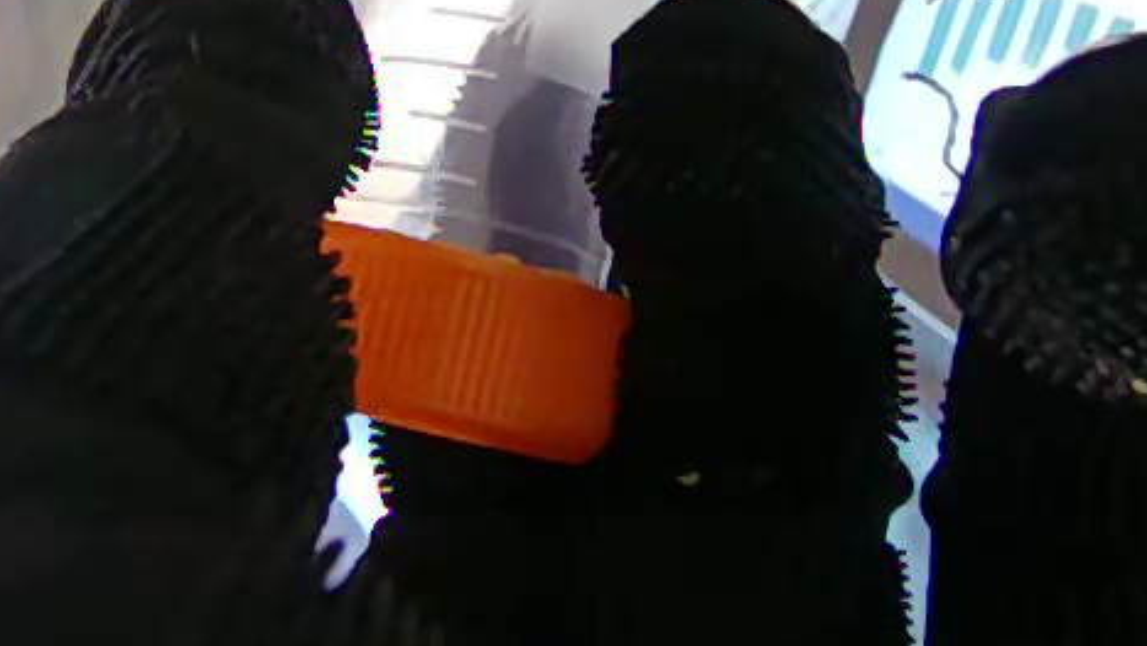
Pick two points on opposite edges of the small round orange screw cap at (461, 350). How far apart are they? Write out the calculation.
True size ≈ 1.5 cm
Opposite edges: (443, 437), (483, 252)
Size in the image = √((483 − 443)² + (437 − 252)²) = 189 px
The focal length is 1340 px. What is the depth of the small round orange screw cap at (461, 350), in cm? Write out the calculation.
Depth = focal length × true size ÷ size in the image = 1340 × 1.5 ÷ 189 = 10.6 cm
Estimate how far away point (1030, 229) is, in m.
0.080
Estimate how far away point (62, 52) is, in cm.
179.6
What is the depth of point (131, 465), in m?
0.068
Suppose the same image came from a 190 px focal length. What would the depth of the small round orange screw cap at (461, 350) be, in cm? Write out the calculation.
Depth = focal length × true size ÷ size in the image = 190 × 1.5 ÷ 189 = 1.5 cm
